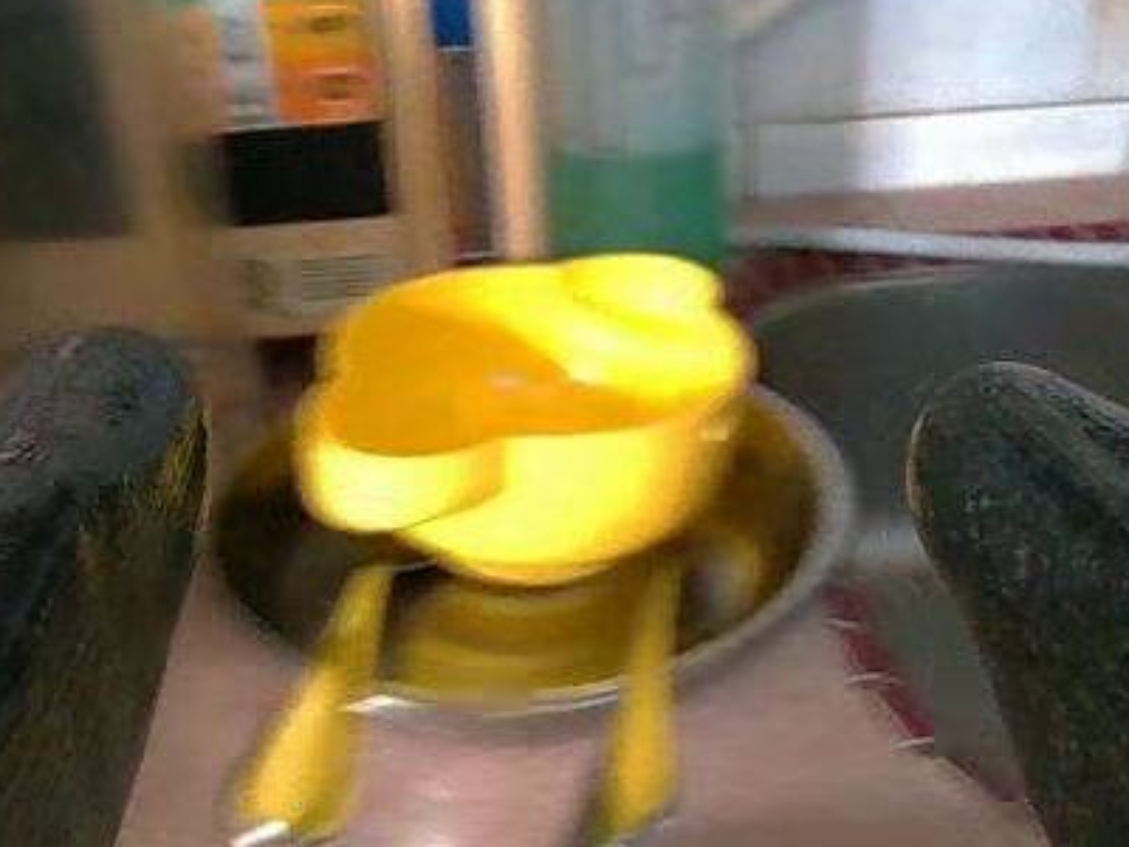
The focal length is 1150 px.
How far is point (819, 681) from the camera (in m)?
0.263
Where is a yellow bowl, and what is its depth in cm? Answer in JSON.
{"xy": [512, 441], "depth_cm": 25.4}
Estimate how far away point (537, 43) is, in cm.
35.9
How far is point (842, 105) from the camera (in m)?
0.553
